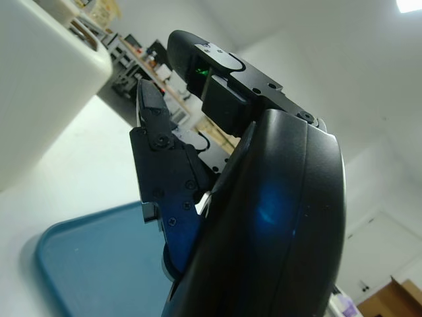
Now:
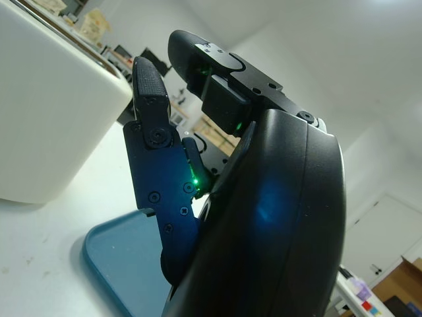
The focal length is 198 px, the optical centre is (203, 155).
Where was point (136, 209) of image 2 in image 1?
[112, 207]
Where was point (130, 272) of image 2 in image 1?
[91, 280]
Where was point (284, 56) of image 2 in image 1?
[293, 63]
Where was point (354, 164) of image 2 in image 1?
[352, 178]
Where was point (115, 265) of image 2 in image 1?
[72, 270]
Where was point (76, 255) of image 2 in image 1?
[27, 257]
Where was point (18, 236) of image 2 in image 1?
out of view
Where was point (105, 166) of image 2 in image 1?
[85, 156]
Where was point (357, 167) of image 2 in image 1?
[355, 182]
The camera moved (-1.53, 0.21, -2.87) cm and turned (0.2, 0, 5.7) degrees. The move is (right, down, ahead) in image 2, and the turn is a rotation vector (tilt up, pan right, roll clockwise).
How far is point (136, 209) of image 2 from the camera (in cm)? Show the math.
Same point in image 1: (112, 207)
Lens distortion: small
Corrected for the turn = (112, 207) rotated by (-0.2, 0, -5.7) degrees = (118, 217)
Shift in x = 118 - 136 = -18 px
Pixels from centre = 118 - 203 = -85 px
Depth = (focal length · move right - pixels from centre · move ahead) / shift = (198 · (-1.53) - (-85) · (-2.87)) / (-18) = (-302.94 - 243.95) / (-18) = -546.89 / (-18) = 30.4 cm
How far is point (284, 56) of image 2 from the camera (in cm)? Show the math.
Same point in image 1: (293, 63)
Lens distortion: small
Corrected for the turn = (293, 63) rotated by (-0.2, 0, -5.7) degrees = (283, 55)
Shift in x = 283 - 284 = -1 px, too small to triangulate
Depth ≈ 348.7 cm
